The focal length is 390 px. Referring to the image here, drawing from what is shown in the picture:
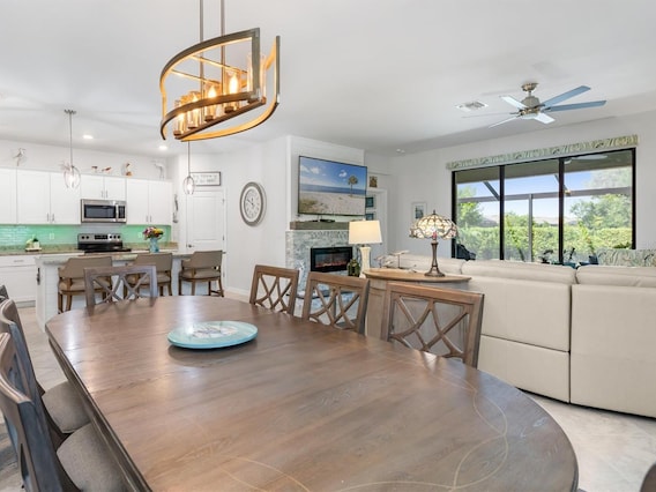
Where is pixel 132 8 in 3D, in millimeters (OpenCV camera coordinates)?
(-1353, -1638, 2616)

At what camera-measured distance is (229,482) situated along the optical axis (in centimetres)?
72

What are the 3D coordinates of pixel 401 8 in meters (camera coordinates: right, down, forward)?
(0.51, -1.65, 2.70)

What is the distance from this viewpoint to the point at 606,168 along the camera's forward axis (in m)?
5.75

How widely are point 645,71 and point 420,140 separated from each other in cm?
310

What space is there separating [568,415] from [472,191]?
201 inches

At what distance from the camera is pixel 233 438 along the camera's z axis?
34.3 inches

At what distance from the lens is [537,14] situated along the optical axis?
2.84 meters

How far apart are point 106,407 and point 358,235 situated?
336 centimetres

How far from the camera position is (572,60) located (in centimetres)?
361

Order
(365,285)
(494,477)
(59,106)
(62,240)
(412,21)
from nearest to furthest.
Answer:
1. (494,477)
2. (365,285)
3. (412,21)
4. (59,106)
5. (62,240)

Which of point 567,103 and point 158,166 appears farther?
point 158,166

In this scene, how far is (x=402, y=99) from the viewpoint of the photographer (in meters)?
4.55

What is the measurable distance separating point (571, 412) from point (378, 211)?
223 inches

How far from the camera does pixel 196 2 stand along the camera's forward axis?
2.56 m

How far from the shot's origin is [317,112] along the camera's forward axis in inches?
195

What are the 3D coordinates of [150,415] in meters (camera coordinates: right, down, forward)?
(-0.46, 0.43, 0.97)

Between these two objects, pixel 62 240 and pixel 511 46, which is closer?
pixel 511 46

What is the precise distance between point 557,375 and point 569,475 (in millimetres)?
2369

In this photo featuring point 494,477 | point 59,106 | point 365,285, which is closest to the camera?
point 494,477

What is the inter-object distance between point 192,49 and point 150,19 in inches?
61.3

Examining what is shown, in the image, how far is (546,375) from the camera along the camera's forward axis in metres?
2.83

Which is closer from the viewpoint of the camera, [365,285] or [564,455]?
[564,455]
